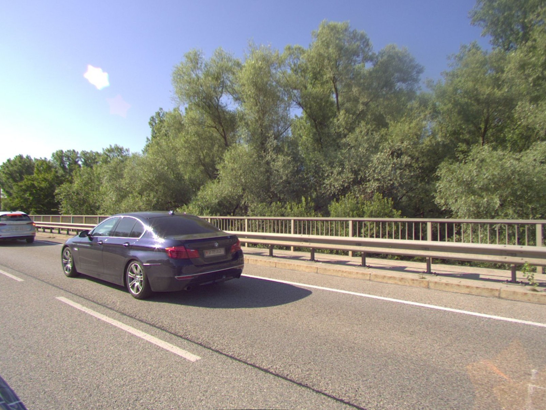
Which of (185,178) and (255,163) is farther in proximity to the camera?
(185,178)

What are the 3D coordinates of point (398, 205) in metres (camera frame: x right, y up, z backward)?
(8.32, -0.03, -23.14)

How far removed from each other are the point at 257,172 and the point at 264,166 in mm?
1162

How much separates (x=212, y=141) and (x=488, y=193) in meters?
18.5

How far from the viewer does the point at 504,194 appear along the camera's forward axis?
1319 cm

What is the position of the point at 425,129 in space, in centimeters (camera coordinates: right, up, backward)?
(890, 431, -2045)

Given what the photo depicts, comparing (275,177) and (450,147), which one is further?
(450,147)

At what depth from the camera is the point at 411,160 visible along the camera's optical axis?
22.0 m

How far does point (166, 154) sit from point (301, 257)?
1863 centimetres

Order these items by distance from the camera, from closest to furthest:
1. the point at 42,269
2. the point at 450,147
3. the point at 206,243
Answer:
the point at 206,243 < the point at 42,269 < the point at 450,147

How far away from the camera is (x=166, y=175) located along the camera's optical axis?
22.7 m

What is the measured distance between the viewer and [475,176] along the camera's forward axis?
1350cm

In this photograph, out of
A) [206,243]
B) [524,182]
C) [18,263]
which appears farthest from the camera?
[524,182]

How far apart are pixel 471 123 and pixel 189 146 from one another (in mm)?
19354

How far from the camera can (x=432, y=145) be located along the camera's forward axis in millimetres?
19703

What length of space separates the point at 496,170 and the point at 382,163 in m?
5.52

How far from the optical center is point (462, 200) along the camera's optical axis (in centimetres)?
1500

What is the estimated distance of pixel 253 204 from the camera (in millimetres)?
20387

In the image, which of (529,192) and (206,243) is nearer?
(206,243)

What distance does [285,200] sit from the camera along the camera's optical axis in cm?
2064

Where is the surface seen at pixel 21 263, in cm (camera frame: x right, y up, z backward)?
(-744, -170, -974)

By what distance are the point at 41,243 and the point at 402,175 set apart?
1903 centimetres

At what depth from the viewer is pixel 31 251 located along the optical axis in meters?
13.2
